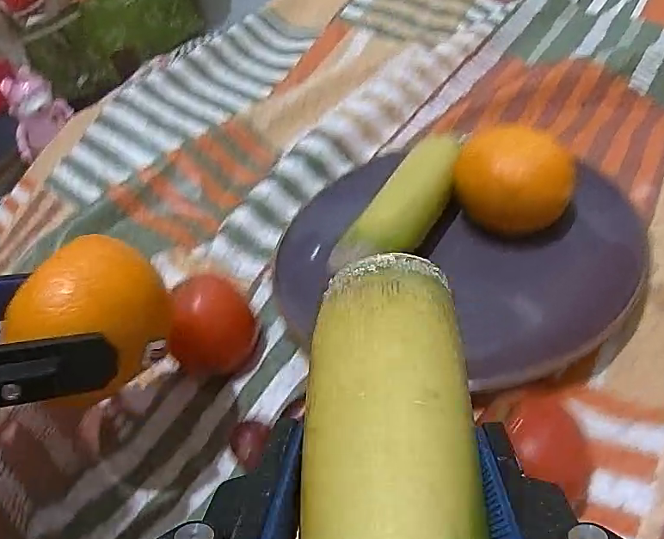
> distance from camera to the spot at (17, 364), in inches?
Approximately 5.2 inches.
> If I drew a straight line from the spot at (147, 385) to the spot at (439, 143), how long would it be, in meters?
0.209 meters or so.
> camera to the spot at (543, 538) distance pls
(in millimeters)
I'd estimate 72 millimeters.
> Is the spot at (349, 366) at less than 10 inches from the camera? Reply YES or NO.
YES
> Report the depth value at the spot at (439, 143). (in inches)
It's about 11.8 inches away.
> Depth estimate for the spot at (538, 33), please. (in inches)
16.7 inches, roughly.
